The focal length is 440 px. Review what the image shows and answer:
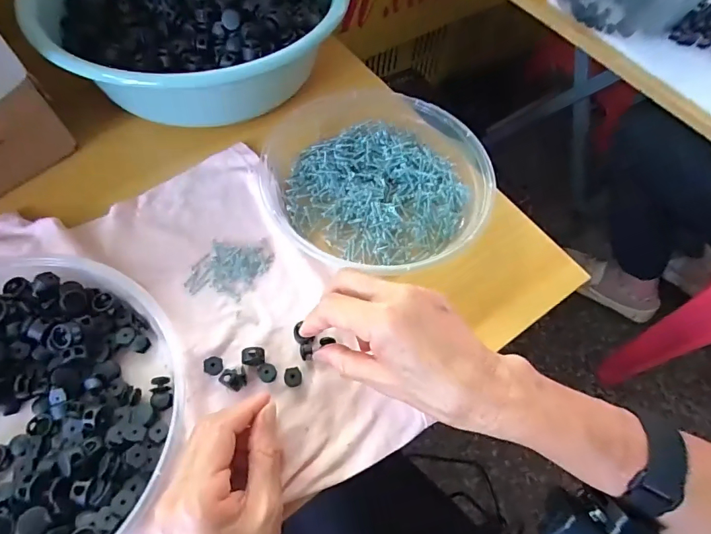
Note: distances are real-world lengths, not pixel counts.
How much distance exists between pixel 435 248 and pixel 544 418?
18.0cm

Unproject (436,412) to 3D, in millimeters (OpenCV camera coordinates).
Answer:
(47, 84, 254)

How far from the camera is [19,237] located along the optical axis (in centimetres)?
37.2

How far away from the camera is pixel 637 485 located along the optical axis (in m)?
0.253

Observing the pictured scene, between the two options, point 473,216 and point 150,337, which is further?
point 473,216

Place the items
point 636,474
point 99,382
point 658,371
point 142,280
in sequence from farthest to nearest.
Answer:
point 658,371 > point 142,280 > point 99,382 > point 636,474

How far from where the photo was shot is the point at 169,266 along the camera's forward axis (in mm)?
368

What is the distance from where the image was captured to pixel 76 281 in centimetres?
34.2

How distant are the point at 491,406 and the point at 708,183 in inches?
23.51

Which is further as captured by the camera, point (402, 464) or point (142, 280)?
point (402, 464)

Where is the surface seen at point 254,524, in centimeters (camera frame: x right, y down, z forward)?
(-5.7, 14.5, 24.5)

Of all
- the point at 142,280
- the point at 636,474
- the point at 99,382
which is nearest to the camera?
the point at 636,474

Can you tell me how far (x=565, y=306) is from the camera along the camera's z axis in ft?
3.101

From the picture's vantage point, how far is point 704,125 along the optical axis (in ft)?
1.857

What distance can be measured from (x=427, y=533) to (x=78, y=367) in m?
0.327

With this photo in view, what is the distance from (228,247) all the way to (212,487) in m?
0.198

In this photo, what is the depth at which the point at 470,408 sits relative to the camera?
0.816 feet

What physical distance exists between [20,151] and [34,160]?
0.048ft

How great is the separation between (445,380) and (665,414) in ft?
2.802

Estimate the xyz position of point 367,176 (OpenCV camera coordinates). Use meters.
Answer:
(0.012, -0.086, 0.412)

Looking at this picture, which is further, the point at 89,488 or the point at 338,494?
the point at 338,494

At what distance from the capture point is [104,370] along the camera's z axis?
1.047ft

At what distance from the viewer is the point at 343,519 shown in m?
0.396
